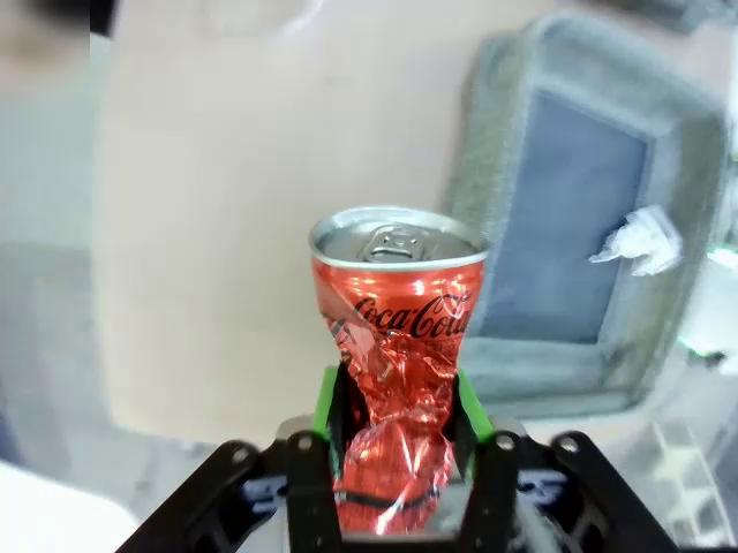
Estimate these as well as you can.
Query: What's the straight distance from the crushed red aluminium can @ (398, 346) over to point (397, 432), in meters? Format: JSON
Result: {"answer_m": 0.030}
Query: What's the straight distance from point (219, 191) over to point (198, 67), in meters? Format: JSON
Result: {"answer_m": 0.093}
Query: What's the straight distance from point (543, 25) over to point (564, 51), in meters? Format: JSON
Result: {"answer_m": 0.075}
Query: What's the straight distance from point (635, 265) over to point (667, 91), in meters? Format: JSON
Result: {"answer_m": 0.165}
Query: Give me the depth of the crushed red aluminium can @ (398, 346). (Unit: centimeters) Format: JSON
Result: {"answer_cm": 12.3}
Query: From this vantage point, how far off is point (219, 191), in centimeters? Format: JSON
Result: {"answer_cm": 28.4}
